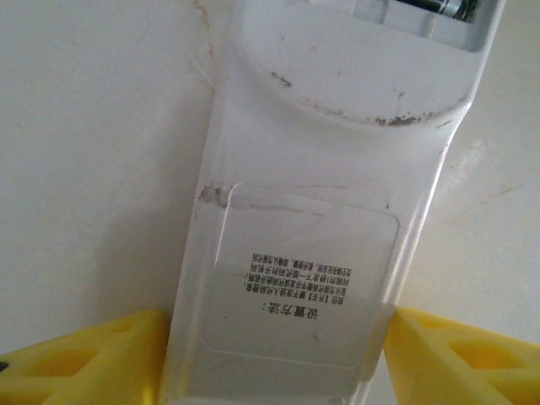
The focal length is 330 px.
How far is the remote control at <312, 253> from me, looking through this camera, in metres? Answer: 0.075 m.
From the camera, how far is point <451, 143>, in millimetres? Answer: 92 mm.
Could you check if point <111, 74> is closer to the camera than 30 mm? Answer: Nope.
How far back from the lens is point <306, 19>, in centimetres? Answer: 6.4 cm.
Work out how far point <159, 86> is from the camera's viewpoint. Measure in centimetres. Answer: 8.0 cm.
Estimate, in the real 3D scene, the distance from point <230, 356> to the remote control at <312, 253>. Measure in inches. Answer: 1.2 in.
